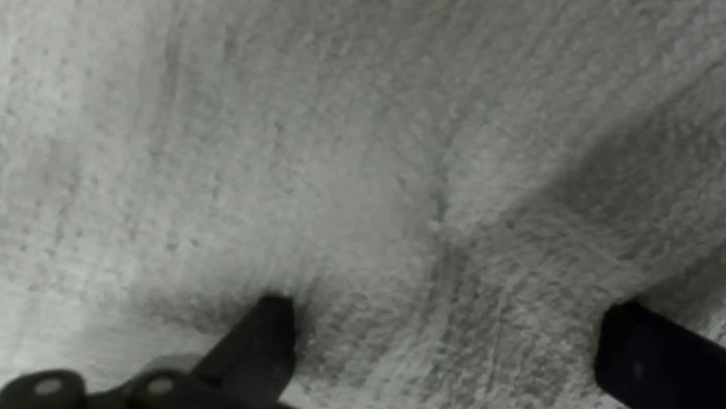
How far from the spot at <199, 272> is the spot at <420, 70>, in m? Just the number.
0.066

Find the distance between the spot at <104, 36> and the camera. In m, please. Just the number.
0.118

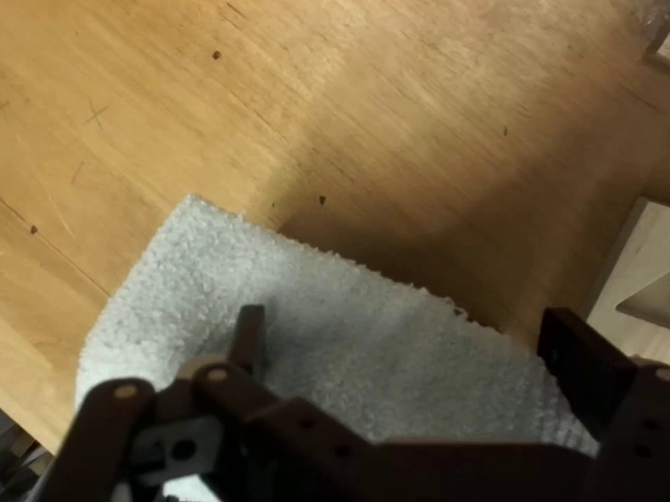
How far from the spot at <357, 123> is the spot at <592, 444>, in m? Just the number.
0.173

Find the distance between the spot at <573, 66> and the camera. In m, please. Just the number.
0.230

